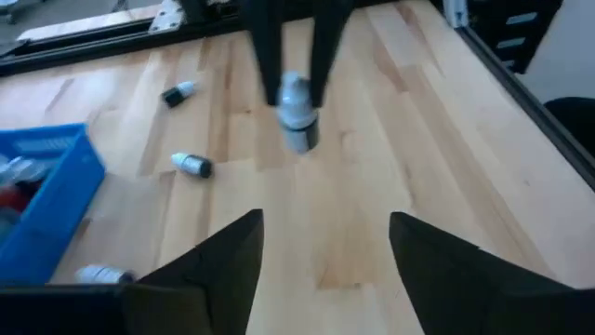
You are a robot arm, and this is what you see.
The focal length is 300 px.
To reach the small bottle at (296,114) in this image, which way should the blue basket at (33,247) go vertically?
up

For the blue basket at (33,247) to end up at the small bottle, does it shift right or left?
right

If the small bottle is the reference, is the blue basket at (33,247) farther from the camera or closer?
farther

